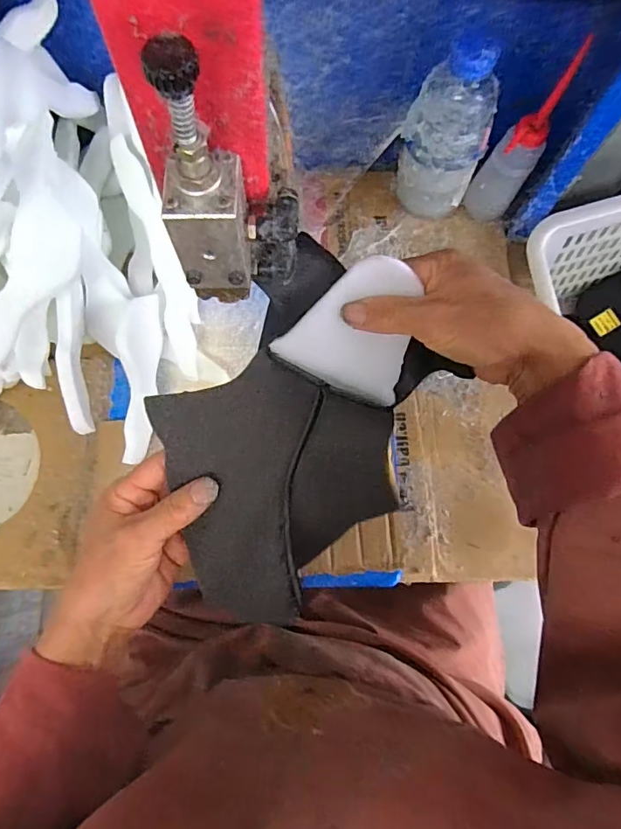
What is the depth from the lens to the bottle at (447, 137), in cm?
51.0
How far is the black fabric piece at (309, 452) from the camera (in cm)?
33.2
